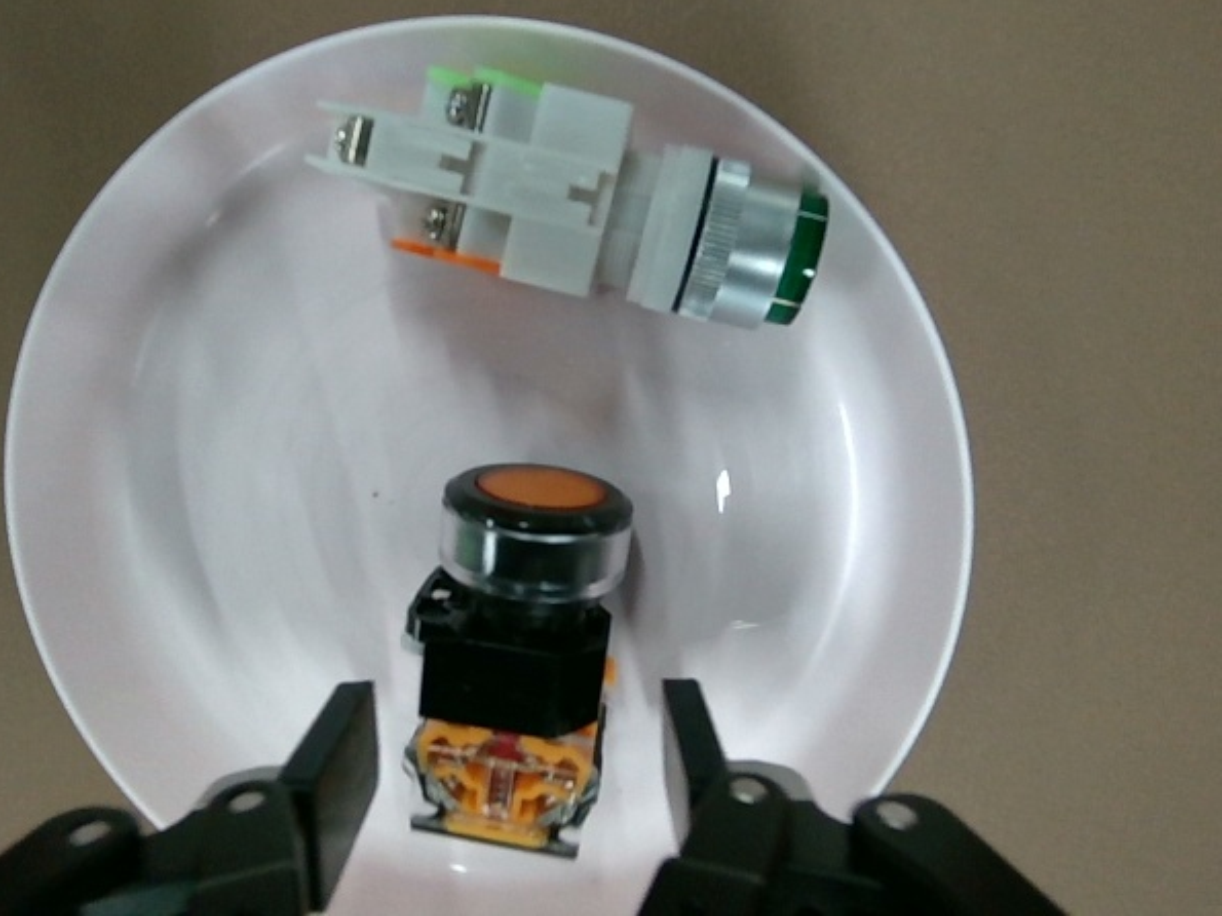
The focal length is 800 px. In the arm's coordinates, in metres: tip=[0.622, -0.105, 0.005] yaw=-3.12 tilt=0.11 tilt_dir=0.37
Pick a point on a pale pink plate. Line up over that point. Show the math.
Pale pink plate: at (134, 444)
Spot straight below the gripper: (517, 715)
Offset right in the picture ≈ -0.082 m
Offset up in the picture ≈ 0.056 m
Picture right, in the arm's axes = (cos(yaw), sin(yaw)) = (cos(-3.12), sin(-3.12)) = (-1.000, -0.022)
Picture up, in the arm's axes = (-sin(yaw), cos(yaw)) = (0.022, -1.000)
Move = offset right × picture right + offset up × picture up = -0.082 × (-1.000, -0.022) + 0.056 × (0.022, -1.000) = (0.083, -0.054) m
New position = tip + move = (0.622, -0.105) + (0.083, -0.054) = (0.705, -0.159) m
Distance to move = √(0.083² + (-0.054)²) = 0.099 m
Lined up before moving (within 0.02 m)? 0.099 ≥ 0.02, so no
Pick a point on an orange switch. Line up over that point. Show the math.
Orange switch: at (524, 619)
Spot straight below the gripper: (517, 715)
Offset right in the picture ≈ 0.005 m
Offset up in the picture ≈ 0.029 m
Picture right, in the arm's axes = (cos(yaw), sin(yaw)) = (cos(-3.12), sin(-3.12)) = (-1.000, -0.022)
Picture up, in the arm's axes = (-sin(yaw), cos(yaw)) = (0.022, -1.000)
Move = offset right × picture right + offset up × picture up = 0.005 × (-1.000, -0.022) + 0.029 × (0.022, -1.000) = (-0.004, -0.029) m
New position = tip + move = (0.622, -0.105) + (-0.004, -0.029) = (0.618, -0.134) m
Distance to move = √((-0.004)² + (-0.029)²) = 0.029 m
Lined up before moving (within 0.02 m)? 0.029 ≥ 0.02, so no
